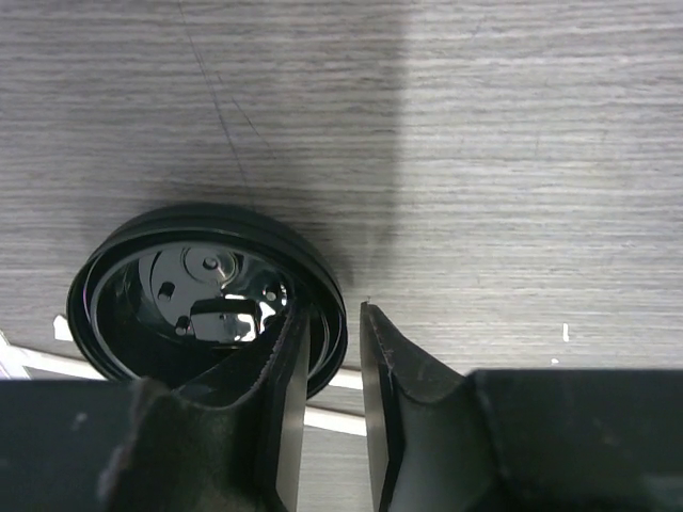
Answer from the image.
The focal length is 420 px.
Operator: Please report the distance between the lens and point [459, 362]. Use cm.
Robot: About 18.6 centimetres
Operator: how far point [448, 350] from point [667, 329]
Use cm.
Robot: About 8.9 centimetres
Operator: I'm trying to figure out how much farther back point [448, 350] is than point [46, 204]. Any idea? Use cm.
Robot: About 3.8 centimetres
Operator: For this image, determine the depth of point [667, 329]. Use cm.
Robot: About 17.1 centimetres
